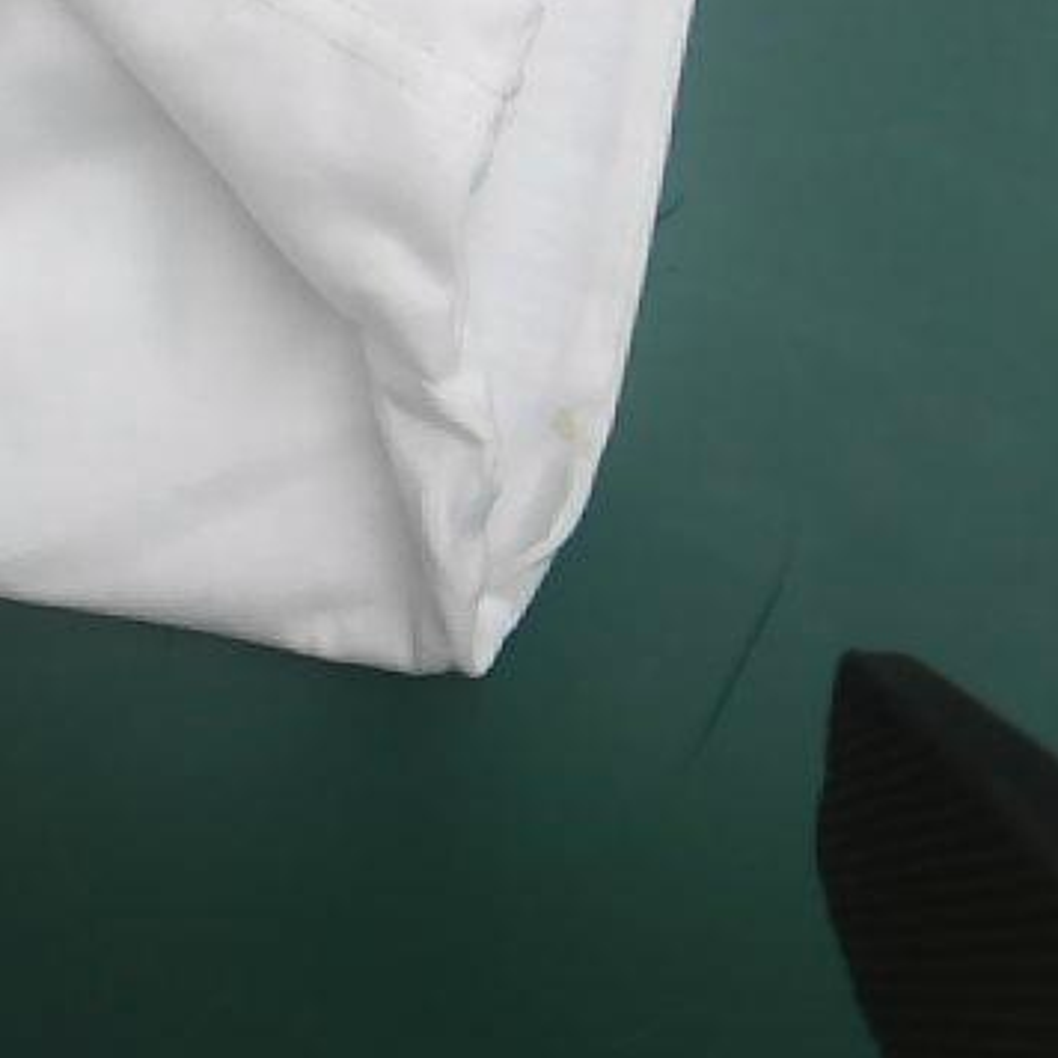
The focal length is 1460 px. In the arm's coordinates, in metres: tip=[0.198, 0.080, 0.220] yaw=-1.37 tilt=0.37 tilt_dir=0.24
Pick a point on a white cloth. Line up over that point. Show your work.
White cloth: at (72, 167)
Going straight down, the gripper lands at: (386, 561)
Offset right in the picture ~ -0.057 m
Offset up in the picture ~ 0.069 m
Picture right, in the arm's axes = (cos(yaw), sin(yaw)) = (cos(-1.37), sin(-1.37)) = (0.199, -0.980)
Picture up, in the arm's axes = (-sin(yaw), cos(yaw)) = (0.980, 0.199)
Move = offset right * picture right + offset up * picture up = -0.057 * (0.199, -0.980) + 0.069 * (0.980, 0.199) = (0.056, 0.070) m
Goal = tip + move = (0.198, 0.080) + (0.056, 0.070) = (0.254, 0.150) m
Length of the move = sqrt(0.056**2 + 0.070**2) = 0.090 m
Already lined up (within 0.02 m)? 0.090 >= 0.02, so no
